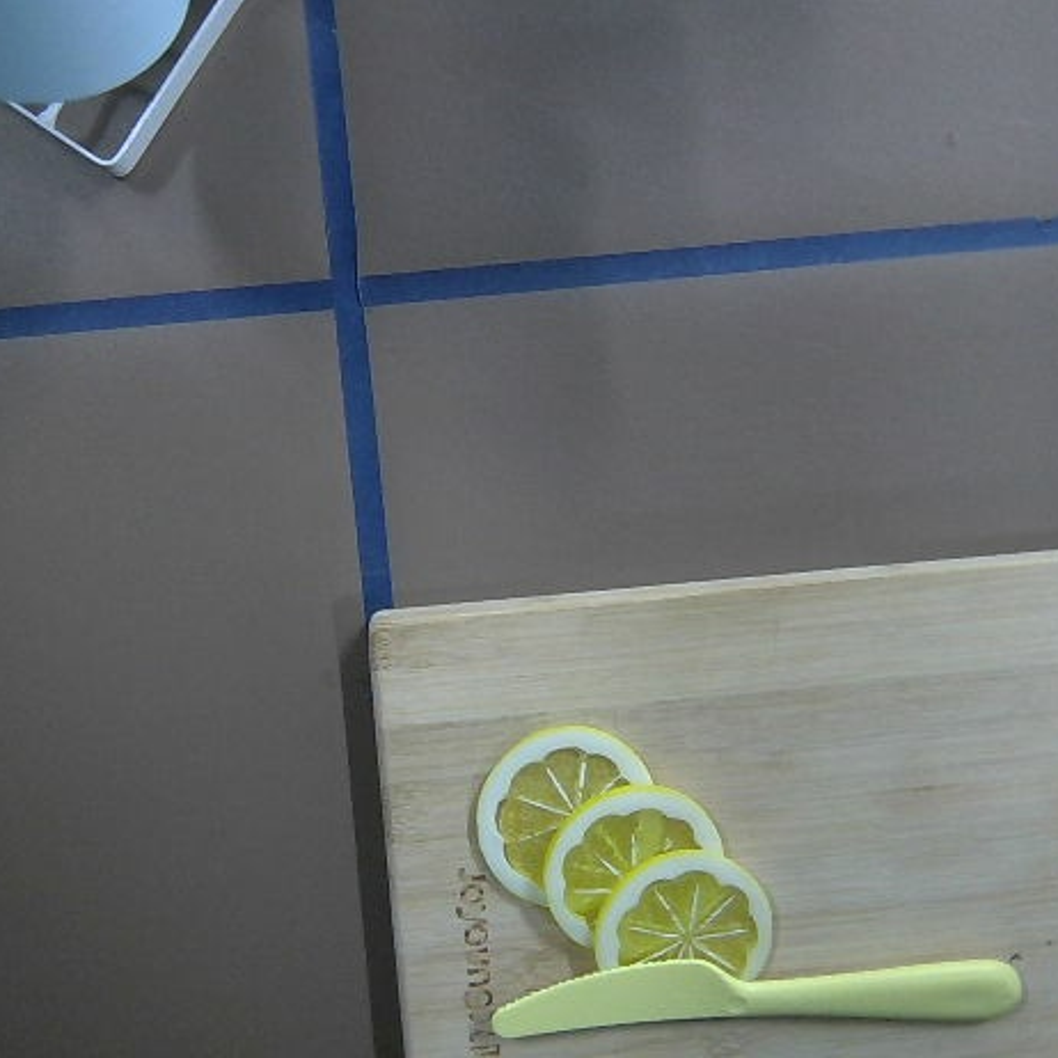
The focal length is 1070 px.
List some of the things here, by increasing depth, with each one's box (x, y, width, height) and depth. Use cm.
yellow lemon slice: [543, 785, 181, 161]; 34.0 cm
light green knife: [492, 960, 532, 77]; 34.2 cm
yellow lemon slice: [476, 726, 174, 179]; 34.2 cm
yellow lemon slice: [595, 850, 177, 130]; 34.2 cm

